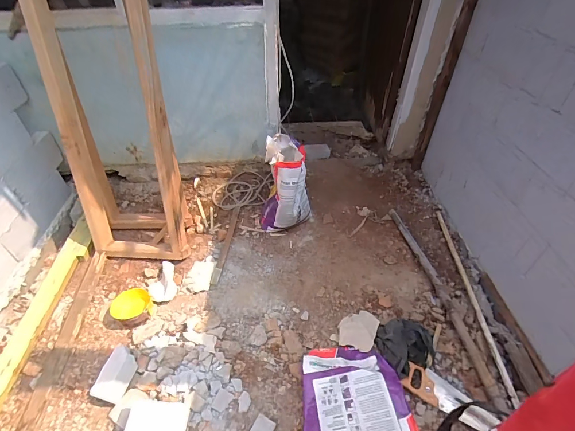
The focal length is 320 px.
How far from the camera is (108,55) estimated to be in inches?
63.39

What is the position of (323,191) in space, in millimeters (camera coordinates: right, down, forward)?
(244, -162, 2176)

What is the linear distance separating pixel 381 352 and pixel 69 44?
2.029 m

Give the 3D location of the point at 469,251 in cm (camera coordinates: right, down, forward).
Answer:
(101.1, 20.3, 177.9)

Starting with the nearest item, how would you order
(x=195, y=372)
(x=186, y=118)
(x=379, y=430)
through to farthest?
(x=379, y=430) → (x=195, y=372) → (x=186, y=118)

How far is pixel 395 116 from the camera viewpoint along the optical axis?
7.005ft

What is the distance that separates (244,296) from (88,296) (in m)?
0.763

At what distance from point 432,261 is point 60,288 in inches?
76.76

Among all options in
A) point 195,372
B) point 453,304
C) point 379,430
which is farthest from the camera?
point 453,304

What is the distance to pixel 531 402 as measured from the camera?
0.275 meters

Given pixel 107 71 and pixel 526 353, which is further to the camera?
pixel 107 71

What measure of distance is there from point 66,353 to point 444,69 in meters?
2.419

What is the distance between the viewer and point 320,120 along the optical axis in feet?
8.614

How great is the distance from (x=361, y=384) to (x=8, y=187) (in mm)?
1911

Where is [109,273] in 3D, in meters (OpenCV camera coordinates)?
(-0.935, 0.303, 1.678)

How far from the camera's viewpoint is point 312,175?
230.1 cm

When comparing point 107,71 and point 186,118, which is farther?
point 186,118

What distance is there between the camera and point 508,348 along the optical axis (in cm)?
136.6

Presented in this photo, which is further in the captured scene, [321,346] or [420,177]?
[420,177]

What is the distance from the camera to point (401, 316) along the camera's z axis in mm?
1522

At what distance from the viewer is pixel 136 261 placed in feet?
5.690

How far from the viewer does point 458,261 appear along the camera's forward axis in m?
1.743

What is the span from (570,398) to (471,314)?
4.820 ft
